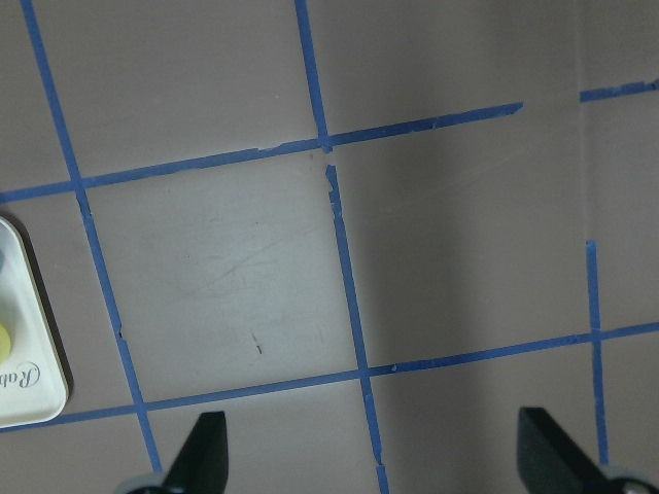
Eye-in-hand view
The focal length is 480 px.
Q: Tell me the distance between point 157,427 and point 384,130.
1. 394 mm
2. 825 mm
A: 1
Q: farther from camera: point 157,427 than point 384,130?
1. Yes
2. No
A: 1
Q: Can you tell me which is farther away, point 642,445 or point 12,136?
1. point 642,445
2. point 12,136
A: 1
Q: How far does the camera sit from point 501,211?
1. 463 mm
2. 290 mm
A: 1
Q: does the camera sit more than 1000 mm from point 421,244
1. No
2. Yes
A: 1
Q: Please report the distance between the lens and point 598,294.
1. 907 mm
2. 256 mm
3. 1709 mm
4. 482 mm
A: 4
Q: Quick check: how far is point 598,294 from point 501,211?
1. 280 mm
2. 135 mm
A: 2
